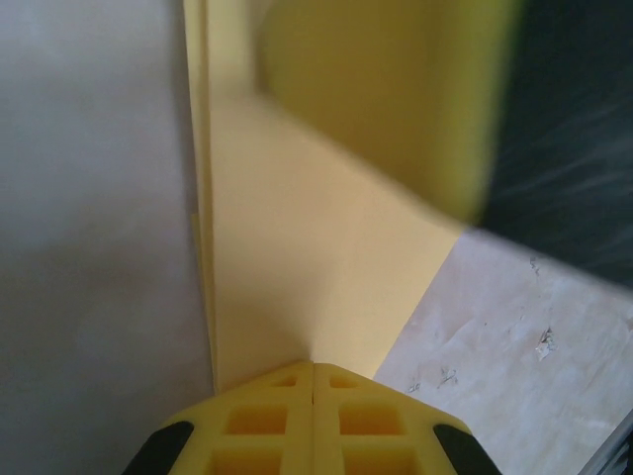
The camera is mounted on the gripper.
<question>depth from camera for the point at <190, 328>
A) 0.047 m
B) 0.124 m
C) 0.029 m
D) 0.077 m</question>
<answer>D)</answer>
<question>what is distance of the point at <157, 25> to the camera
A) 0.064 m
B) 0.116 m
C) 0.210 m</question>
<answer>A)</answer>
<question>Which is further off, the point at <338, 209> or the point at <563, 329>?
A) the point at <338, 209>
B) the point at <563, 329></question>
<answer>B)</answer>
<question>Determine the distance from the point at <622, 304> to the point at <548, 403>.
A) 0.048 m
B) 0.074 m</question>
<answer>B)</answer>
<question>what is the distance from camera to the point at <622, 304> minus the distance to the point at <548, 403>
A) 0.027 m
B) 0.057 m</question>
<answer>A)</answer>
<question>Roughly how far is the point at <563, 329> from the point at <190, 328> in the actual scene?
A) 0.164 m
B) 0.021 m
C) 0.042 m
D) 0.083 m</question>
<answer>A)</answer>
